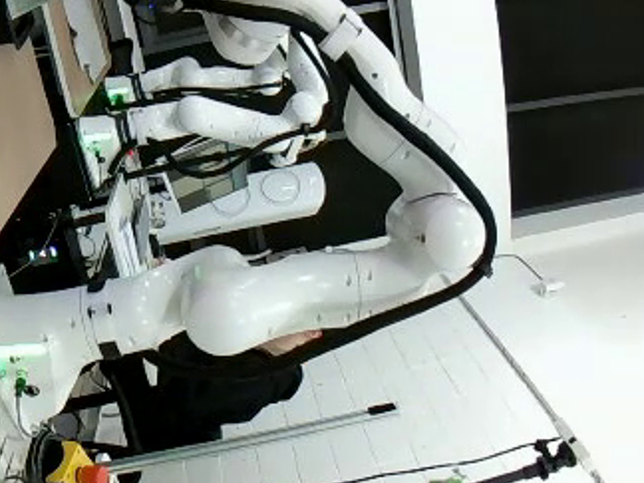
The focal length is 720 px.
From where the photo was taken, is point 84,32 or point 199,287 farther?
point 84,32

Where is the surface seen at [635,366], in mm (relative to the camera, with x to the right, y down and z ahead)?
(1903, 713, 4018)

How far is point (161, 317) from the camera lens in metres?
0.980

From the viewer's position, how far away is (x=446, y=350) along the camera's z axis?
176.41 inches

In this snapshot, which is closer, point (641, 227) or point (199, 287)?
point (199, 287)

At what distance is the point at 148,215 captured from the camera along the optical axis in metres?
2.703

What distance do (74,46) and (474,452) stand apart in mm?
2827

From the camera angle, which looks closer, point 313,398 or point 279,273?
point 279,273

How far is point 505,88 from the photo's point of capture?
520.2 centimetres

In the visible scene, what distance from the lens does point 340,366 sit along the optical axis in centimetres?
450.0

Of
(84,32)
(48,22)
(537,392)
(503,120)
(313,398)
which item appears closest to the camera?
(48,22)

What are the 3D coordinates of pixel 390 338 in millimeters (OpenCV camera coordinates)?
(460, 636, 4712)

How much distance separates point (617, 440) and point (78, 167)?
10.012ft

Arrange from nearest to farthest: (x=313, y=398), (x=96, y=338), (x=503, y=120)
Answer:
1. (x=96, y=338)
2. (x=313, y=398)
3. (x=503, y=120)

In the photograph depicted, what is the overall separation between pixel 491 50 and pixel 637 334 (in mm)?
2154

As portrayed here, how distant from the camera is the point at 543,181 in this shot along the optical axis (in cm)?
557.6

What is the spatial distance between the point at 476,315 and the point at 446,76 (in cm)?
165.2

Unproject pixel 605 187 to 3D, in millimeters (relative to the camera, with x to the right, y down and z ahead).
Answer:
(2378, -472, 5712)

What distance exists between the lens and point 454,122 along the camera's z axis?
5031 millimetres

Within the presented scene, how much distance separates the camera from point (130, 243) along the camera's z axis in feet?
7.411

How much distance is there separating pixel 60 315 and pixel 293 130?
1.280 metres

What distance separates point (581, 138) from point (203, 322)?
202.87 inches

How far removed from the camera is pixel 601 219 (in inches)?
222.27
